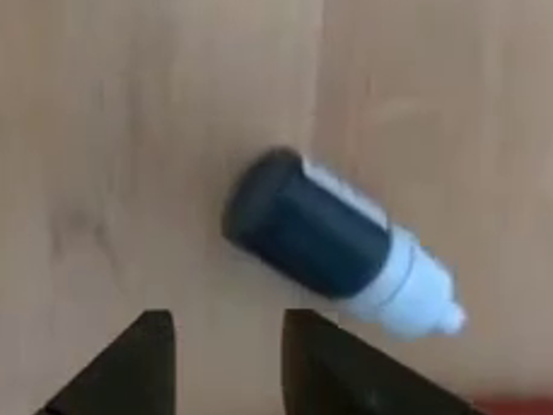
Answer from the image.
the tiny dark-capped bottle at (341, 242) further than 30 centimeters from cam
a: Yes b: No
b: No
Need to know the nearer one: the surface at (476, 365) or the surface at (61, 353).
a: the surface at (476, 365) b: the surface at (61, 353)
b: the surface at (61, 353)
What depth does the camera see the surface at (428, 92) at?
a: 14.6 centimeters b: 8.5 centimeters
a: 14.6 centimeters
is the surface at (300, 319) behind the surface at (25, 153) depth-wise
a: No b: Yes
a: No
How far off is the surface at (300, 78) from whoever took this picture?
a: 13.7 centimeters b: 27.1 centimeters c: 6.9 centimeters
a: 13.7 centimeters
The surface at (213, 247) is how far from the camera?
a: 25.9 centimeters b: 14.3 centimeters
b: 14.3 centimeters
